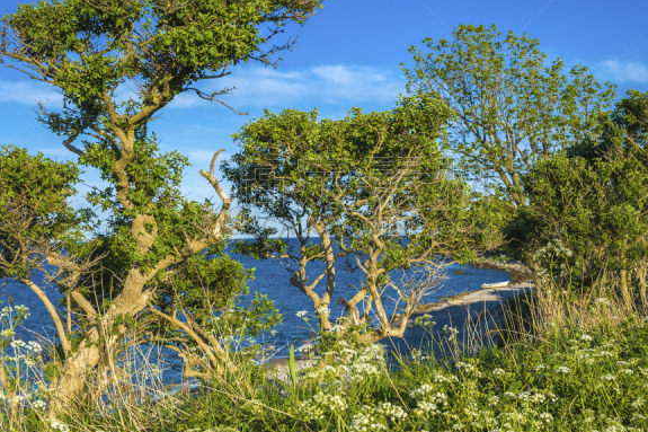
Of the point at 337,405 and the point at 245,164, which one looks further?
the point at 245,164

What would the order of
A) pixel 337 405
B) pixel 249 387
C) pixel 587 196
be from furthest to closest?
1. pixel 587 196
2. pixel 249 387
3. pixel 337 405

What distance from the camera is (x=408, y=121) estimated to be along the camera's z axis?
517 inches

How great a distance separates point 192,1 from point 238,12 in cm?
112

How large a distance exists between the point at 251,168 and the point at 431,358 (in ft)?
32.1

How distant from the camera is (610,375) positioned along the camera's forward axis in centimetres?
441

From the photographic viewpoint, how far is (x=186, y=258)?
43.3 ft

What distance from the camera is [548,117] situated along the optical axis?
72.5ft

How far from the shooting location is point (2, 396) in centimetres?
469

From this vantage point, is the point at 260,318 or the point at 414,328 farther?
the point at 414,328

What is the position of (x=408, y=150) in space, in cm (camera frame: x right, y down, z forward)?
(234, -180, 1380)

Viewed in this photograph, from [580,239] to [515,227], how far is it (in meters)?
1.83

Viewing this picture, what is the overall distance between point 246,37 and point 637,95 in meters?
12.5

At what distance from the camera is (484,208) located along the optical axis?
1423 cm

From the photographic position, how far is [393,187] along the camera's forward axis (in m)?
13.1

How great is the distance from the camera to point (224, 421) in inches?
186

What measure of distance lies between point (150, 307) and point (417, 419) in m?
10.3

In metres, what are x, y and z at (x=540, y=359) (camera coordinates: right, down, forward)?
(2.28, 1.50, 5.25)

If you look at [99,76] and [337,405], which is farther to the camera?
[99,76]

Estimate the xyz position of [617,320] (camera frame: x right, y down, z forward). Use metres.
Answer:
(4.50, 1.61, 7.57)

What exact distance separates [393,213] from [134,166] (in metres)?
6.61

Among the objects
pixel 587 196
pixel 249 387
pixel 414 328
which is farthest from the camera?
pixel 414 328

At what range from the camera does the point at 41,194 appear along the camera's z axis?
1214 cm
